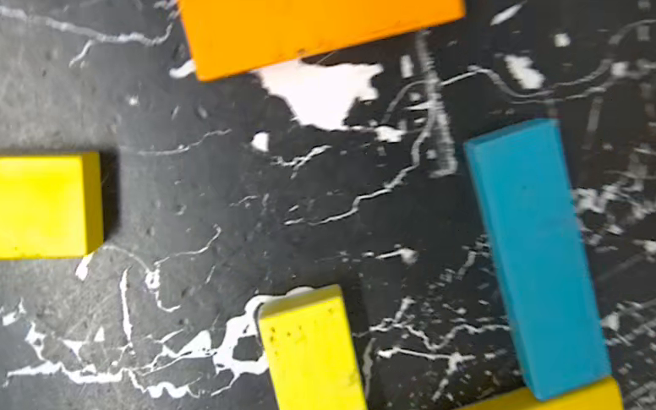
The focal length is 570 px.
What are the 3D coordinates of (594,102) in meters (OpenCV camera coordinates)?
(0.098, -0.035, 0.198)

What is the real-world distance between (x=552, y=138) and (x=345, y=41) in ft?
0.250

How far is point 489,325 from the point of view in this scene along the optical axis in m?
0.213

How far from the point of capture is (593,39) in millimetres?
194

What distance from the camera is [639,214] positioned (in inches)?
8.17

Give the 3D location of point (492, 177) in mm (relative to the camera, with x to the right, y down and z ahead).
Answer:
(56, -9, 186)

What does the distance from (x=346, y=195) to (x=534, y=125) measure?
0.069 metres

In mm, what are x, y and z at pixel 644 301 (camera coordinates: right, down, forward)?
(124, 35, 214)

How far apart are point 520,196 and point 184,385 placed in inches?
5.21

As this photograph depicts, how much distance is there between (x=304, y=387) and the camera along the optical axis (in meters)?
0.197

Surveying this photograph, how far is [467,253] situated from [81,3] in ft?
0.501

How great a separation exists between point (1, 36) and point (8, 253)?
0.210 ft

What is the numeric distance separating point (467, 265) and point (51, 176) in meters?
0.141

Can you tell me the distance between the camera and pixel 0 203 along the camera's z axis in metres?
0.183

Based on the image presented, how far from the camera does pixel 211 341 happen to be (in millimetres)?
209

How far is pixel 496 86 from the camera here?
0.644 feet

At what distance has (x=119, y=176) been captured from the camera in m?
0.197

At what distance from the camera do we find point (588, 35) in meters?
0.194
